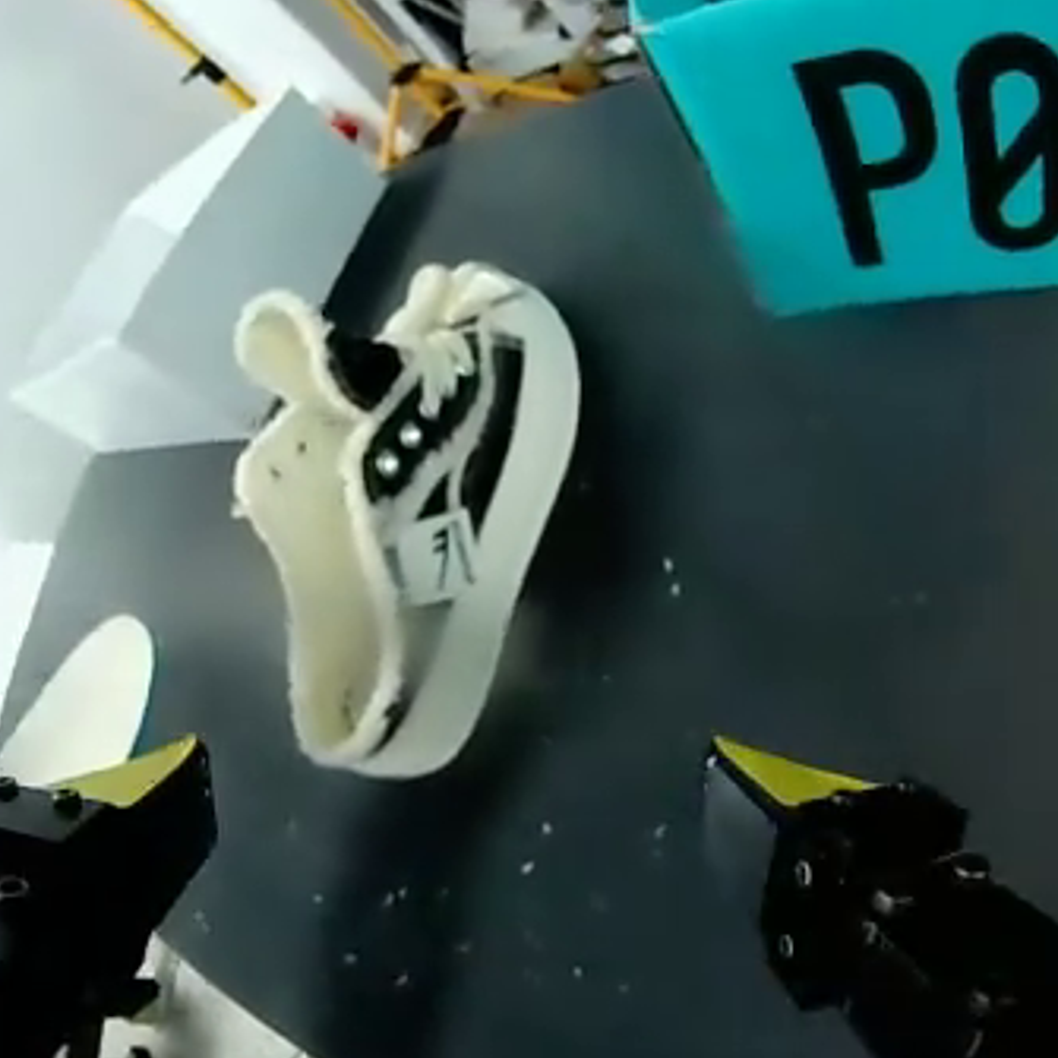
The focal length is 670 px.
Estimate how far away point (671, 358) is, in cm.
30.5
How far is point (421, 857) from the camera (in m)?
0.266
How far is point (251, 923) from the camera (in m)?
0.300
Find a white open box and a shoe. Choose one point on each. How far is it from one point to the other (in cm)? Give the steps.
White open box: pixel (206, 247), depth: about 44.7 cm
Shoe: pixel (399, 497), depth: about 25.3 cm
Gap across the image: about 25.8 cm
Depth gap = 44.7 - 25.3 = 19.4 cm
Straight-line distance = sqrt(gap across the image^2 + depth gap^2) = sqrt(25.8^2 + 19.4^2) = 32.3 cm
